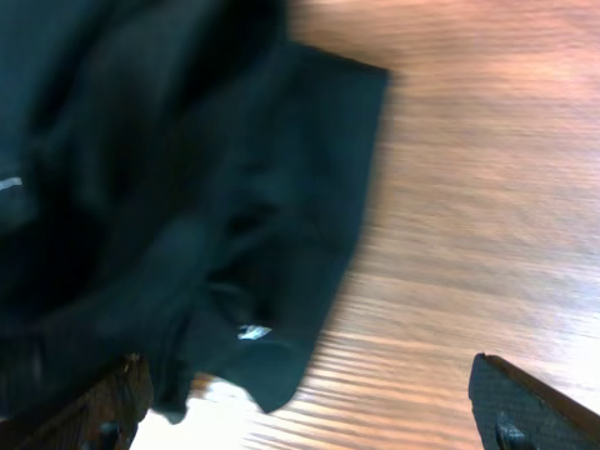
I want the depth gap: how far behind the point at (65, 390) is the point at (433, 301)?
[A] 11.9 cm
[B] 6.5 cm
-> [A]
Distance of the point at (308, 264) from the lens?
[A] 41.2 cm
[B] 9.4 cm
[C] 19.7 cm
-> [C]
Find the depth of the point at (531, 216).
[A] 8.9 cm
[B] 16.6 cm
[C] 4.8 cm
-> [B]
How far is the point at (340, 59) from where the picture was taken?
[A] 36.6 cm
[B] 17.1 cm
[C] 25.0 cm
[D] 53.6 cm
-> [B]
How far into the scene is the point at (173, 196), counting from the camera?
[A] 12.7 cm
[B] 19.5 cm
-> [B]
How far does the camera sit from the point at (168, 345)?
[A] 10.8 cm
[B] 5.5 cm
[C] 42.5 cm
[D] 21.5 cm
-> [D]
